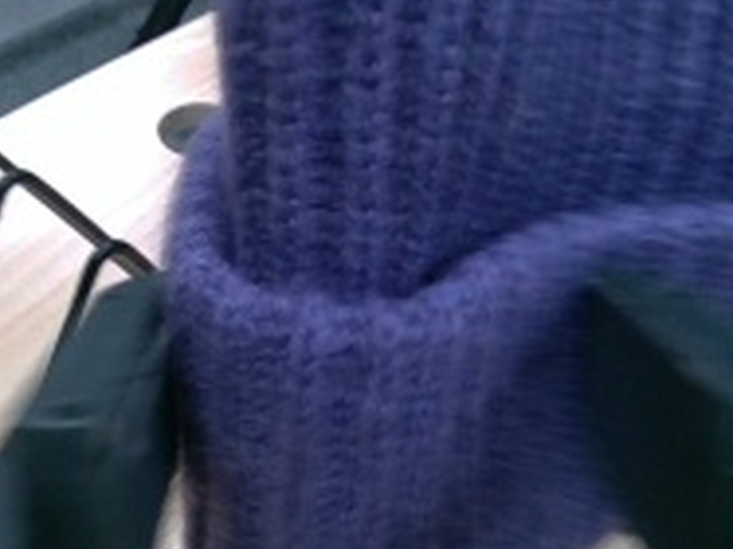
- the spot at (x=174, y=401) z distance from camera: 8.8 centimetres
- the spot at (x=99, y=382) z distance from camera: 7.6 centimetres
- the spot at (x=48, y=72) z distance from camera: 144.3 centimetres
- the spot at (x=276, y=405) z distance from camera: 10.3 centimetres
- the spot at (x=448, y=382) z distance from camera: 10.8 centimetres
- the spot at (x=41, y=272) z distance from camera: 38.8 centimetres
